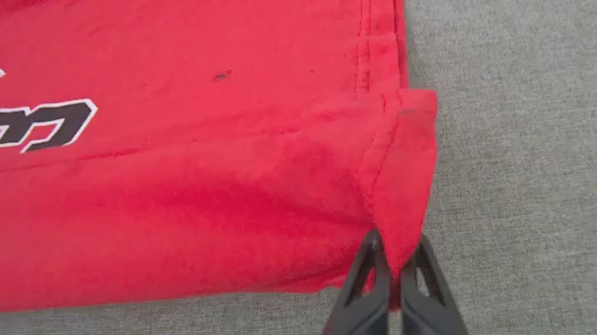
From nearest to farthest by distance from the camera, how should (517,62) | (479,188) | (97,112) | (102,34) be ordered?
(479,188), (517,62), (97,112), (102,34)

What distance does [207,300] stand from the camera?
0.604 ft

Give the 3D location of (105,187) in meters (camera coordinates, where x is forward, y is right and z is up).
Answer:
(0.188, -0.075, -0.008)

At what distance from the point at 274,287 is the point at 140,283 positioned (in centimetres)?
4.9

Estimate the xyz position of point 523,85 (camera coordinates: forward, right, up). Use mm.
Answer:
(192, 109, 41)

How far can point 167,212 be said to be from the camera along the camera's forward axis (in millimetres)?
174

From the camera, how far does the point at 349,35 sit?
0.222 meters

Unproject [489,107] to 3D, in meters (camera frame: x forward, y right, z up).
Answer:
(0.190, 0.090, 0.029)

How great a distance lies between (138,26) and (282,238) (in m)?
0.180

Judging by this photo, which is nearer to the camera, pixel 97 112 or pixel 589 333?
pixel 589 333

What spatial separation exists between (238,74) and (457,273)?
0.469 feet

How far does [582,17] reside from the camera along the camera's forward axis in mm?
207

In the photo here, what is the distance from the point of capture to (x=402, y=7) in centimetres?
23.4

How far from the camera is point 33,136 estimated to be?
23.0cm

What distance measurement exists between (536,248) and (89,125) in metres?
0.210

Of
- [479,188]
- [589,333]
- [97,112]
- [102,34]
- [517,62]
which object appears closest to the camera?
[589,333]

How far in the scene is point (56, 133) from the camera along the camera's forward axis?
0.228 metres

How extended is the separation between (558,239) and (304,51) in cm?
15.0

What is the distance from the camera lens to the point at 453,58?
0.211m

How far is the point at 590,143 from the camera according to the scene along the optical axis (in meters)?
0.168

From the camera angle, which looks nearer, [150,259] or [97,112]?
[150,259]

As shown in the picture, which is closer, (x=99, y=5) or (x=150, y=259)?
(x=150, y=259)

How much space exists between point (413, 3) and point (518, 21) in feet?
0.199
